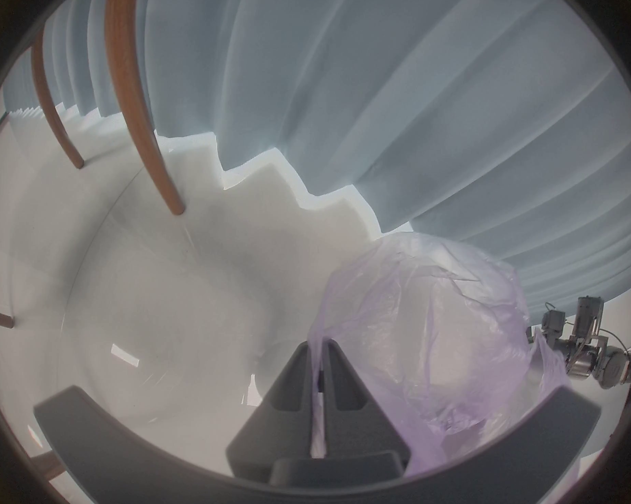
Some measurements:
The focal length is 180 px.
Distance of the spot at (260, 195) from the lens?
350 millimetres
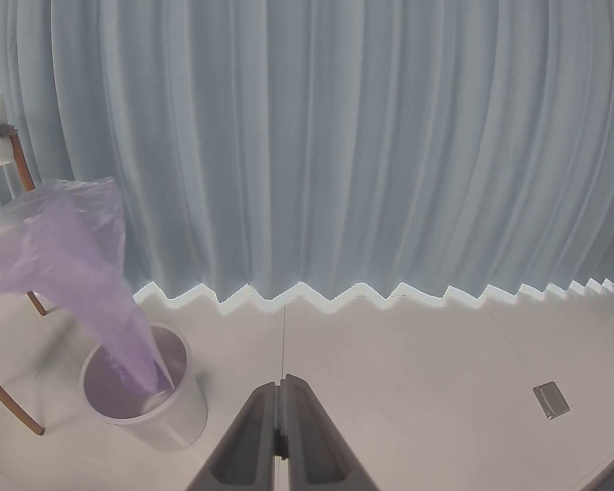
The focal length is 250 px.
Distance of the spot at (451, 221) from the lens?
724 millimetres
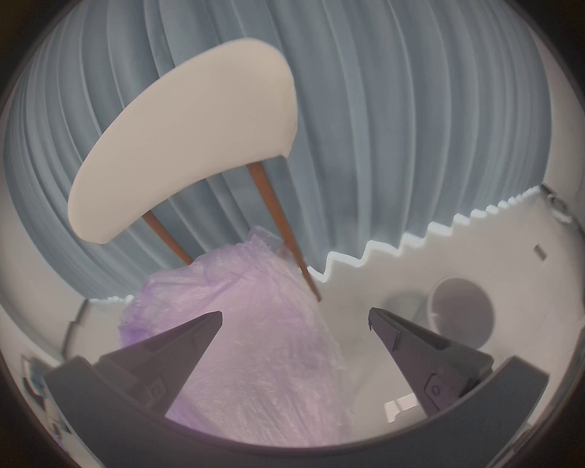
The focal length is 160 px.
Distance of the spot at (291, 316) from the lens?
214 millimetres
